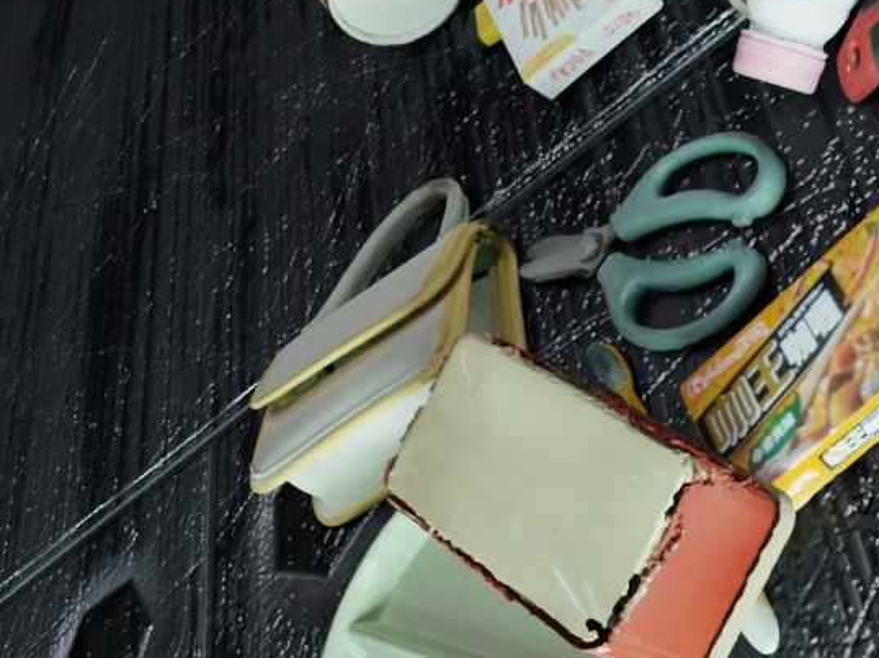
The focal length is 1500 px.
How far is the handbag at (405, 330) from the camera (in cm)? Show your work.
Endpoints: (497, 227), (256, 492)
True size ~ 19.4 cm
Apparent size = sqrt((497 - 256)**2 + (492 - 227)**2) = 358 px
Distance from the camera = focal length * true size / apparent size = 1500 * 19.4 / 358 = 81.3 cm
